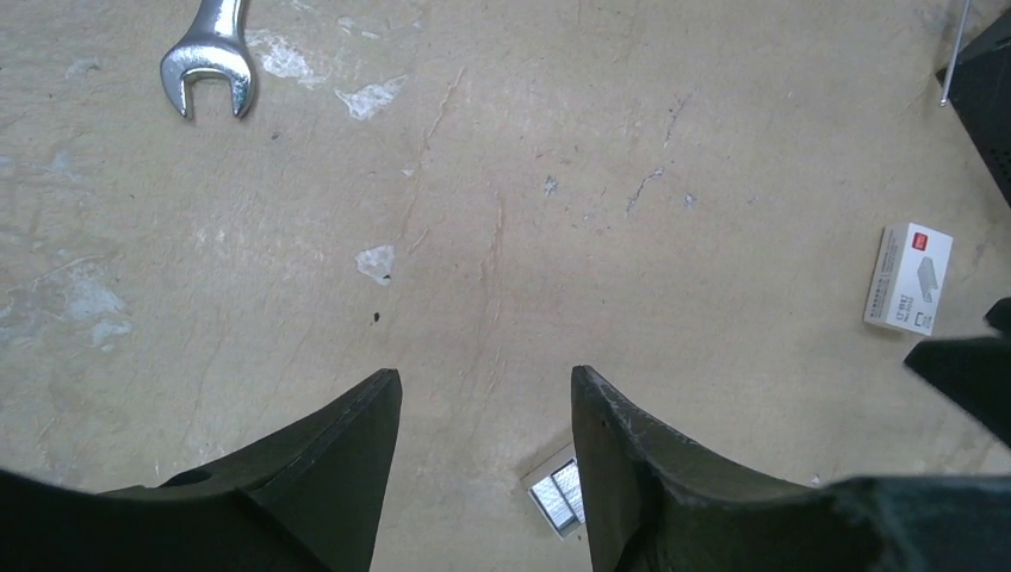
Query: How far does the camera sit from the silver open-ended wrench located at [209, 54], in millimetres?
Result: Roughly 199 millimetres.
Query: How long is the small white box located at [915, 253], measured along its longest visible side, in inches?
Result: I make the small white box located at [915, 253] about 2.1 inches.
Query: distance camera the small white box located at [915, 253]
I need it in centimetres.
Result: About 26.2 centimetres.
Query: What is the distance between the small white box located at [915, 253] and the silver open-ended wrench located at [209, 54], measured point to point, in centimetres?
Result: Estimated: 34.1 centimetres.
